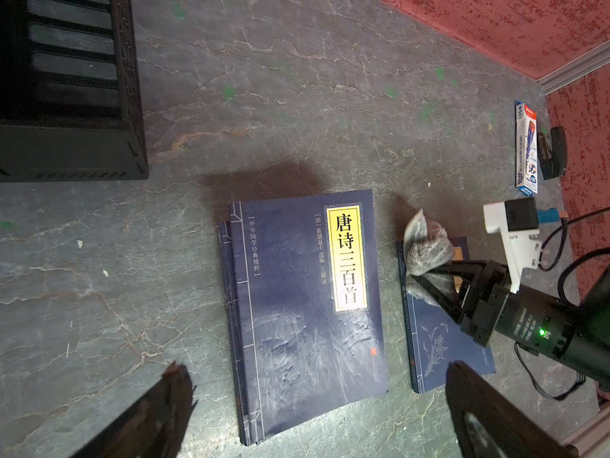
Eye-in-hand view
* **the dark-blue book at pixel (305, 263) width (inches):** 5
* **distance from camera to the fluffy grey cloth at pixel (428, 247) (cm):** 32
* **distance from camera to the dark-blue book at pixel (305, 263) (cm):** 24
